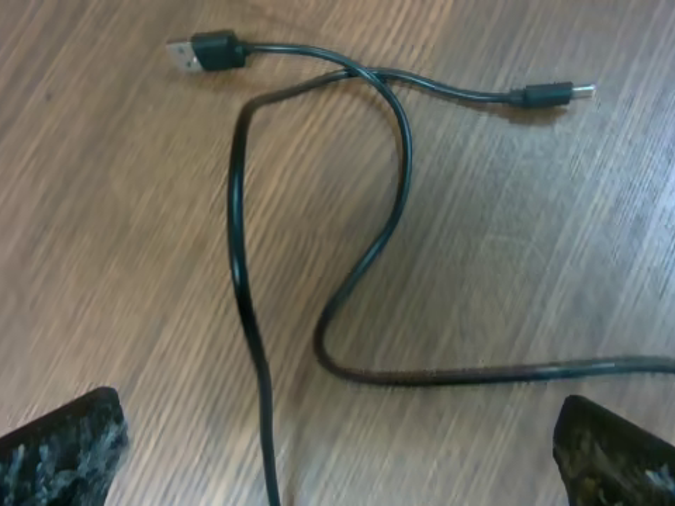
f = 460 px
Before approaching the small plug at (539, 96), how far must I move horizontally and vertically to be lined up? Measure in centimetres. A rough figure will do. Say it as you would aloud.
right by seven centimetres / up by five centimetres

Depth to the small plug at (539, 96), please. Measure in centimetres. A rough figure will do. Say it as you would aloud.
seventeen centimetres

